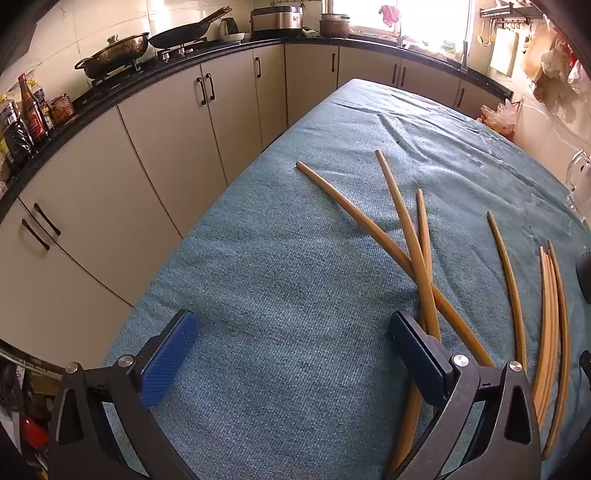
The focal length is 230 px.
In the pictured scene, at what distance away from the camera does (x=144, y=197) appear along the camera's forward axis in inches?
26.65

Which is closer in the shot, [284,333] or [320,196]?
[284,333]

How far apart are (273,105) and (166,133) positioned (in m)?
0.842

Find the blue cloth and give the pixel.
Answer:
[281,259]

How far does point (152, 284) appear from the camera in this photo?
0.392 feet

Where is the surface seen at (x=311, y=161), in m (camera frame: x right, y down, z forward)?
(0.016, -0.073, 0.188)

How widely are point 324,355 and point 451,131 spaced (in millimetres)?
373

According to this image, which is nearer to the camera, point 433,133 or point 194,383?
point 194,383

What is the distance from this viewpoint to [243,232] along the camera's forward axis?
0.142m

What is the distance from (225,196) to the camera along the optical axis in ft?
0.528

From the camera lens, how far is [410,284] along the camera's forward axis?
0.121m

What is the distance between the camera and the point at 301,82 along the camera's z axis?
1220 millimetres

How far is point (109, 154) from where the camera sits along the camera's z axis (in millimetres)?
473

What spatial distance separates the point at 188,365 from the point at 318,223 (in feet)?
0.375

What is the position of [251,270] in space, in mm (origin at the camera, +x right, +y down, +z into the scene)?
(-24, 14, 126)

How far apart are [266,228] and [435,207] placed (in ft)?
0.446

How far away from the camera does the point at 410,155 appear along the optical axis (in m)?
0.203
